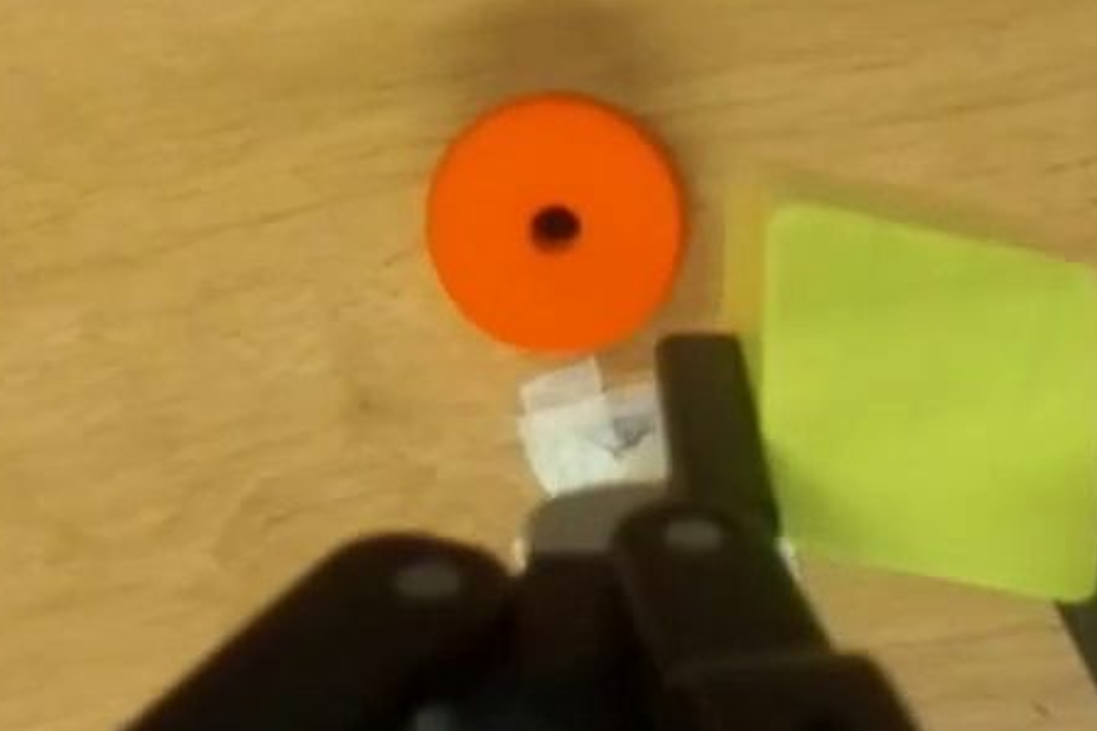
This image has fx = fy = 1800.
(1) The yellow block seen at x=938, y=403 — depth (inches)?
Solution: 5.8 in.
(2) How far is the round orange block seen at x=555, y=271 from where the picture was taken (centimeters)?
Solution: 26.2 cm.
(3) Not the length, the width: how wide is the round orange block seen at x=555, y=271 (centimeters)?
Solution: 3.8 cm.
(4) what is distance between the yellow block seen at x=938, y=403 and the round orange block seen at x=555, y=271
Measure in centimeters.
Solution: 12.0 cm.
